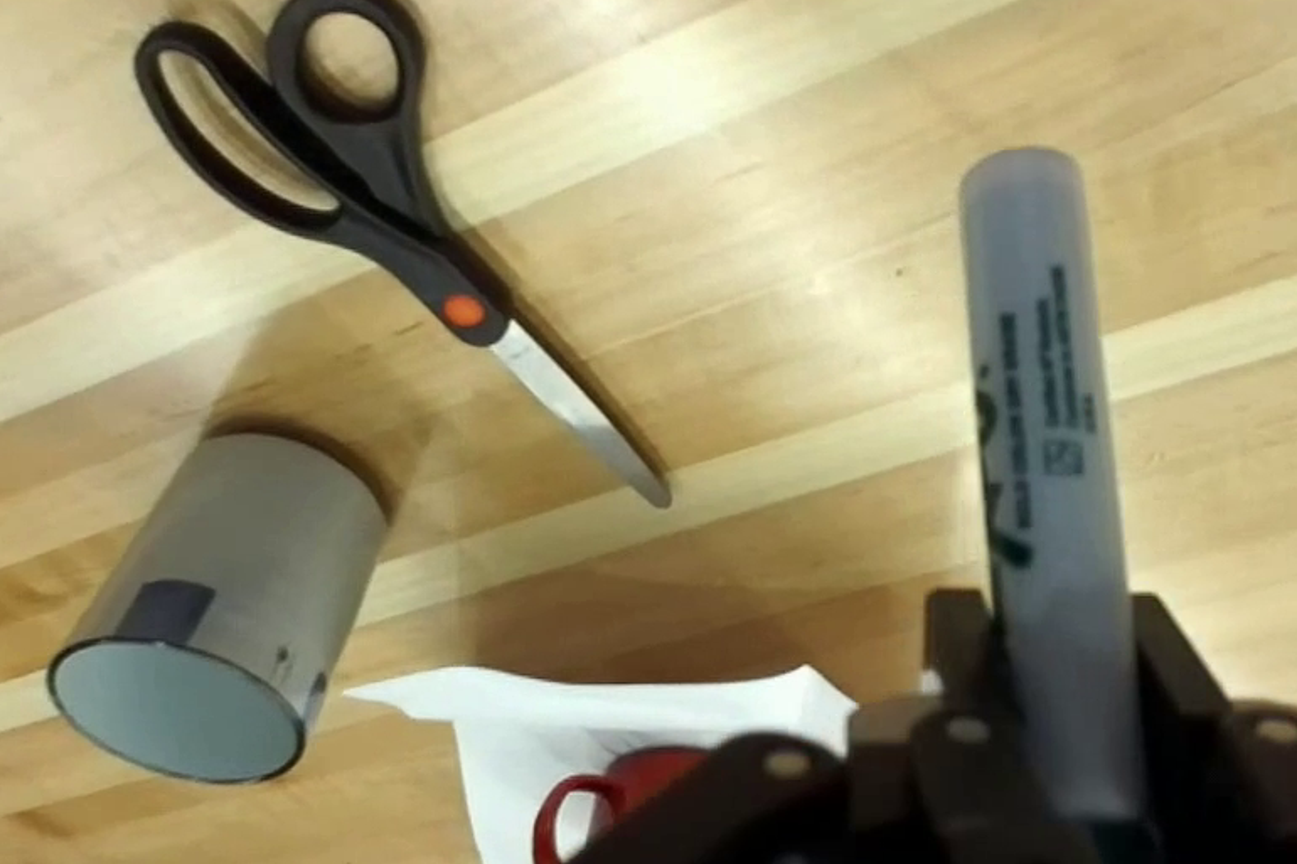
<question>Confirm or deny: the grey cup at [256, 549] is wider than 12 cm.
[A] Yes [B] No</question>
<answer>[B] No</answer>
<question>Who's farther from the camera here, the scissors at [400, 238] or the marker at [1043, 423]?
[A] the scissors [B] the marker</question>
<answer>[A] the scissors</answer>
<question>Need depth of the grey cup at [256, 549] from the camera.
[A] 56.7 cm [B] 24.1 cm [C] 37.0 cm</question>
<answer>[C] 37.0 cm</answer>
<question>What's the end-to-end length of the grey cup at [256, 549]?
[A] 7.4 cm [B] 11.3 cm [C] 4.8 cm [D] 17.2 cm</question>
<answer>[B] 11.3 cm</answer>
